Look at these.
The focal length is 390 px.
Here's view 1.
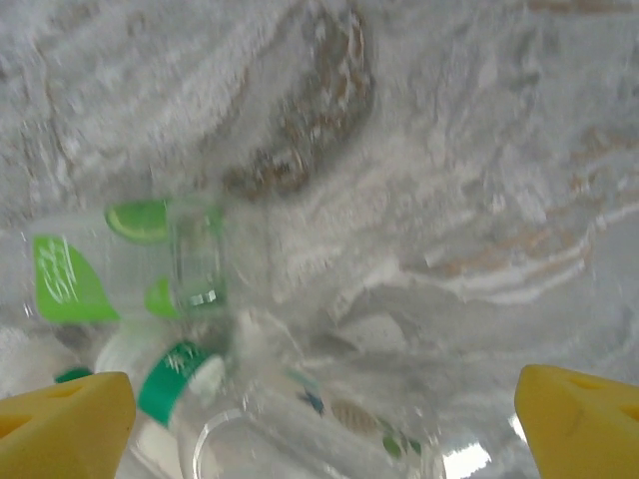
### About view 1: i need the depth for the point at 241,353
about 214 mm

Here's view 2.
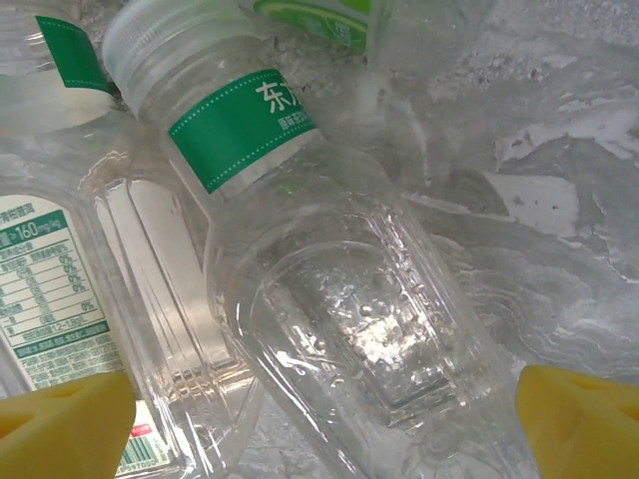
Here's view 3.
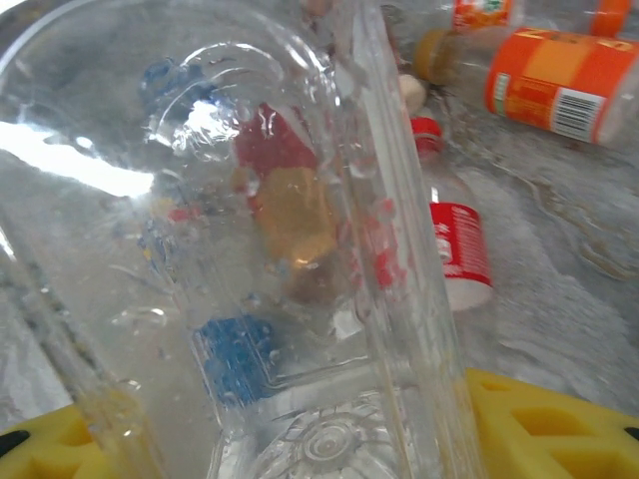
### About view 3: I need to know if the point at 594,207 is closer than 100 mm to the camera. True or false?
false

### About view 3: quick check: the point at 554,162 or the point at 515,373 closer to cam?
the point at 515,373

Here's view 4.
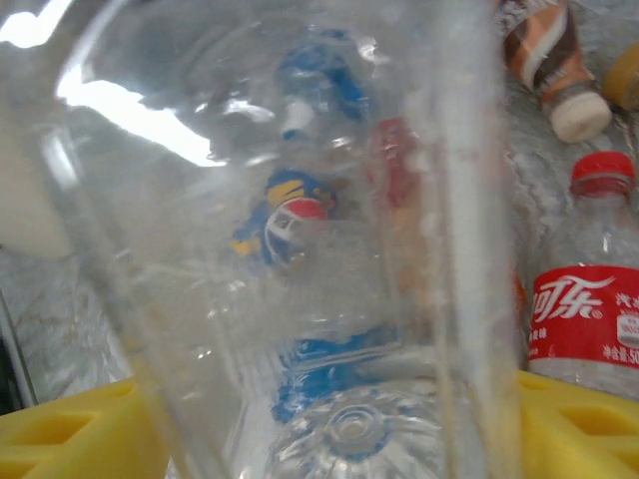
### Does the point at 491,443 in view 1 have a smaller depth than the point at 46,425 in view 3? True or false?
false

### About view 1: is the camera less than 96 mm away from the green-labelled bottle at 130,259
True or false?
false

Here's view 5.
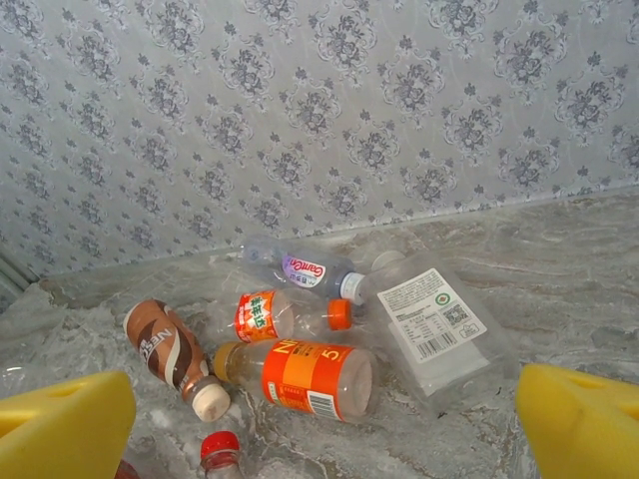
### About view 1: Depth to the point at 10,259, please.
about 256 mm

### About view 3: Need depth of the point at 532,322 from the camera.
about 228 mm

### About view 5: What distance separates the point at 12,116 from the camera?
about 525 mm

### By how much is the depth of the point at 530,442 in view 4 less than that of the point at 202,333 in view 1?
149 mm

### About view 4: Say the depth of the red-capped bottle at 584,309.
about 174 mm

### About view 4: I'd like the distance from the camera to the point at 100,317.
about 383 mm

